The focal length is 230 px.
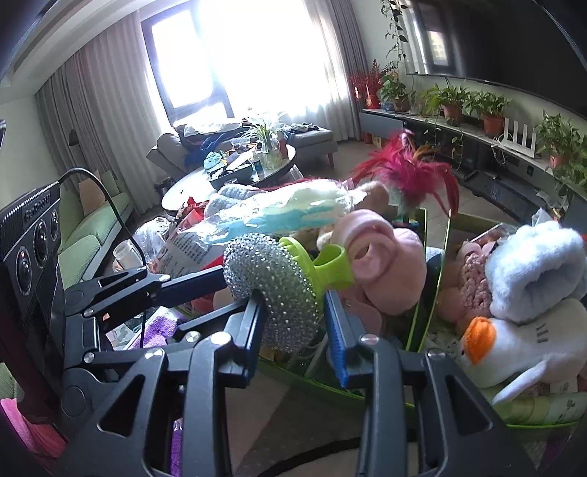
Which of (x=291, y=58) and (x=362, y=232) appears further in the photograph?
(x=291, y=58)

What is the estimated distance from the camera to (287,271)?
10.5 centimetres

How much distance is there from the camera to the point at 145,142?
185.4cm

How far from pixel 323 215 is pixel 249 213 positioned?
0.194ft

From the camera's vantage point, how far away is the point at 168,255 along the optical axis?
200 millimetres

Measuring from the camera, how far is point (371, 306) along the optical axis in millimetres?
150

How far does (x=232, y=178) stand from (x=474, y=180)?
4.384 ft

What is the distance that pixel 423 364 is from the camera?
6.1cm

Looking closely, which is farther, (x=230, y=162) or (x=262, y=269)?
(x=230, y=162)

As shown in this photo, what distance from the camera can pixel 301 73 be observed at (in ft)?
6.380

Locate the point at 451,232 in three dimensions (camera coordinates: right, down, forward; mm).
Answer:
(164, -8, 195)

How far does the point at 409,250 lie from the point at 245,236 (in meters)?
0.106

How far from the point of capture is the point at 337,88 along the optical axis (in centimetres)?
204.3

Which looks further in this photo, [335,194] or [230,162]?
[230,162]

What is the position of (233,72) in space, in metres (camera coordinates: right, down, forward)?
(-0.634, -1.759, 1.816)

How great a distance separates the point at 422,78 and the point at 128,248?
6.915 ft

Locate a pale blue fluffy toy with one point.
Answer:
(539, 264)

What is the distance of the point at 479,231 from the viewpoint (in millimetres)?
181
